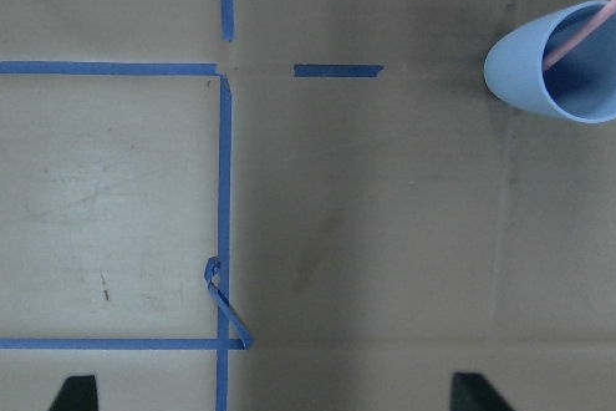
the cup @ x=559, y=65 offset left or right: 24.8 centimeters to the right
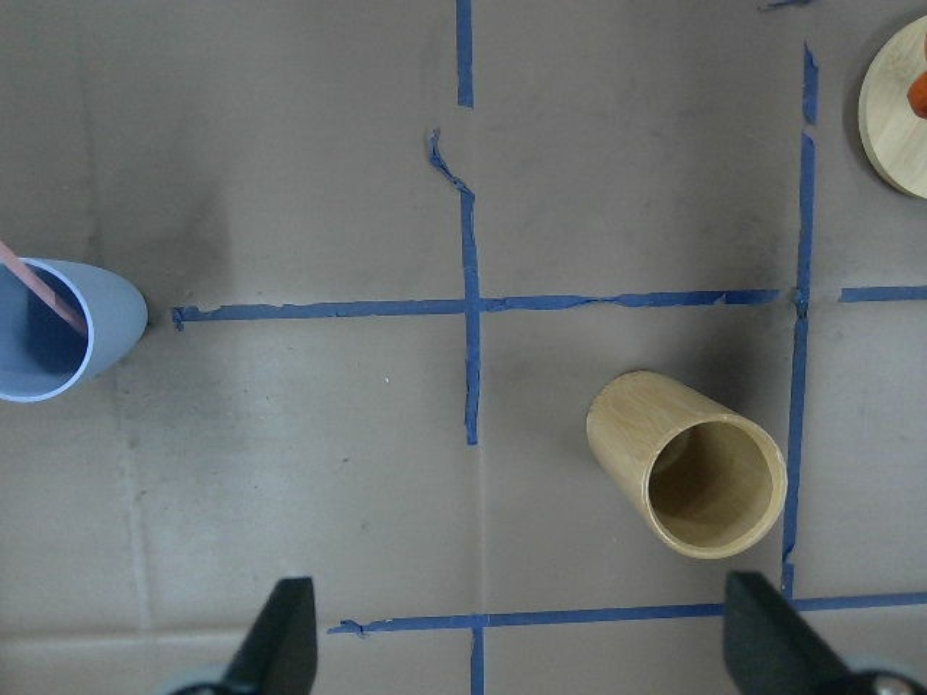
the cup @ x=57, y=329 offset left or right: 28.3 centimeters to the left
